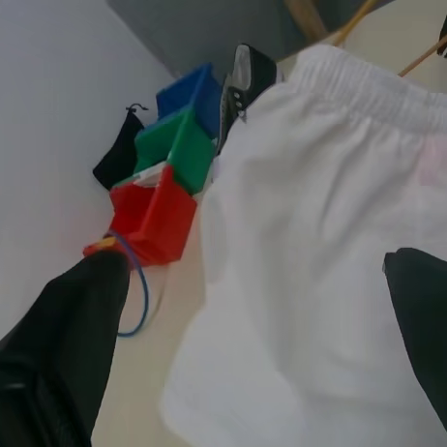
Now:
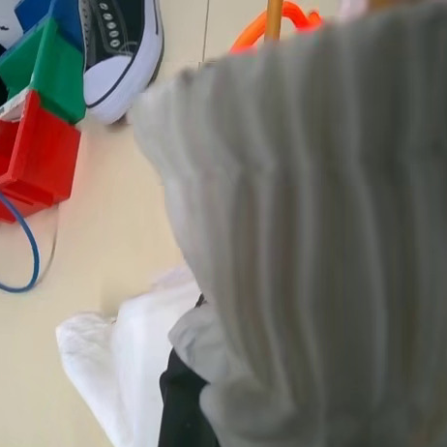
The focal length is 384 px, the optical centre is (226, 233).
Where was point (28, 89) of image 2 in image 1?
[165, 164]
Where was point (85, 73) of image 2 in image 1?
[216, 156]
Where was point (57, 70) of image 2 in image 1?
[188, 150]
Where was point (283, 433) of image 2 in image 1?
out of view
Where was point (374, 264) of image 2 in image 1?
out of view
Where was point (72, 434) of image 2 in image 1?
out of view
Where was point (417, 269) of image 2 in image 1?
out of view
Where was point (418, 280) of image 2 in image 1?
out of view
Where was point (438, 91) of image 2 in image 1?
out of view
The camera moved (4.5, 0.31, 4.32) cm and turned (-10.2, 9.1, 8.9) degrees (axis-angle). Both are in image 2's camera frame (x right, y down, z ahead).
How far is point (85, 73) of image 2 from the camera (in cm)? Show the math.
Match in image 1: (216, 156)
Lens distortion: small
With the camera's turn undone = (216, 156) rotated by (10.2, -9.1, -8.9) degrees = (134, 87)
Parallax in x = 134 − 85 = 49 px
Pixels from centre = 134 − 226 = -92 px
Depth = (focal length × move right − pixels from centre × move ahead) ÷ parallax = (384 × 4.5 − (-92) × 4.32) ÷ 49 = (1728 − (-397.44)) ÷ 49 = 2125.44 ÷ 49 = 43.4 cm
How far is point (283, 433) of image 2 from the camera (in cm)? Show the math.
Match in image 1: out of view, so can't triangulate
Estimated depth ≈ 6.4 cm
